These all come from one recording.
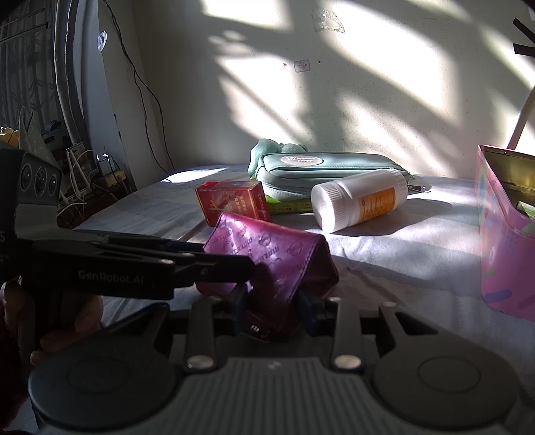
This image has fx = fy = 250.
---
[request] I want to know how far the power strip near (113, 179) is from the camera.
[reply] 25.7 inches
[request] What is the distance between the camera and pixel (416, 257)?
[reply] 7.5 inches
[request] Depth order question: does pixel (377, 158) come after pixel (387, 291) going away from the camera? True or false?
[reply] true
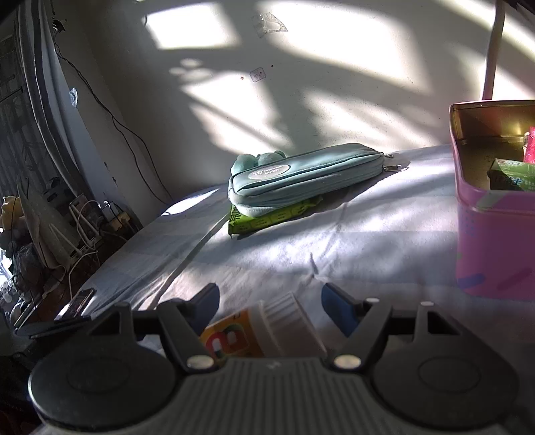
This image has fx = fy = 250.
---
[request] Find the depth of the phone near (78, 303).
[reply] 15.9 inches
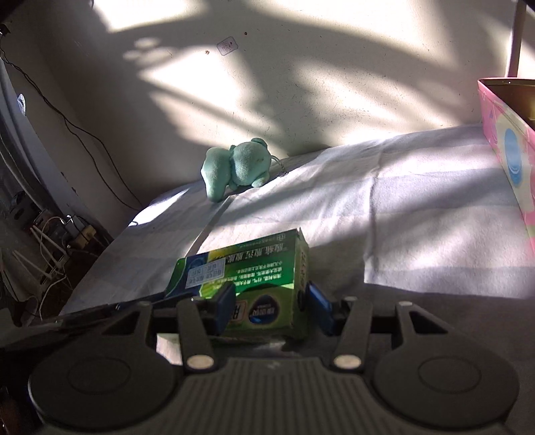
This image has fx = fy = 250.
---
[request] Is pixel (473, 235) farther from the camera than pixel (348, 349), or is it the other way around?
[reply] pixel (473, 235)
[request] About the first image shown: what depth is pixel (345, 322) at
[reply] 3.0 inches
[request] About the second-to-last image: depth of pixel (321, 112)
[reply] 16.5 inches
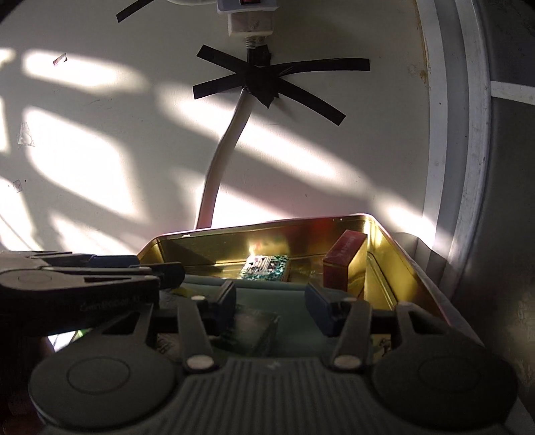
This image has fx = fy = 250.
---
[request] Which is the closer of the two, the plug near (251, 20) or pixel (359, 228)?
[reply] the plug near (251, 20)
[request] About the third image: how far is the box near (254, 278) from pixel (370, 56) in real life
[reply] 12.2 inches
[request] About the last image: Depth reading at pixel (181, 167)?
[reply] 12.5 inches
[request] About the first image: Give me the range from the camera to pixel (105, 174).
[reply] 25.8 inches
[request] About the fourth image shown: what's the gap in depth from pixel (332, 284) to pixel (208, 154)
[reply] 4.5 inches
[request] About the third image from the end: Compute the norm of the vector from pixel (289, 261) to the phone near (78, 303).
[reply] 19.3 inches
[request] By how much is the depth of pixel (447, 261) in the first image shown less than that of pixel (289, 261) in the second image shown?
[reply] 2.5 inches
